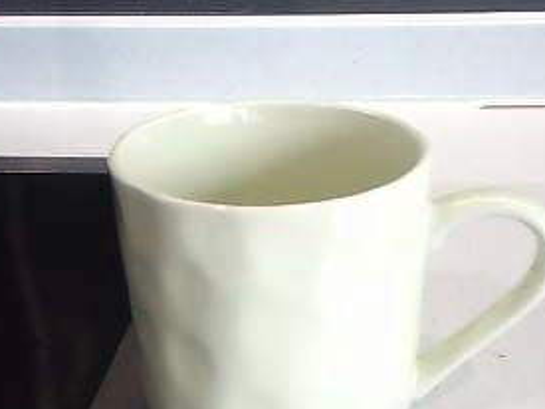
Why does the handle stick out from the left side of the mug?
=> The handle is actually on the right side of the mug in this view.
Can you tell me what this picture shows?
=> It shows a close-up of a pale, creamy green mug with a dimpled outside and a looped handle, in front of a plain light and dark background.
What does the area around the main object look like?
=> It's surrounded by plain whitish areas, with a dark black area to the left and a pale bluish-grey band behind.
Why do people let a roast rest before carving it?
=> Resting helps the meat hold on to its juices, so less runs out when it's sliced.
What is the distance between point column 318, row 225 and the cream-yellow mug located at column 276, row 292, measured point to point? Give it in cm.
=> The straight-line distance between point column 318, row 225 and the cream-yellow mug located at column 276, row 292 is 2.2 centimeters.
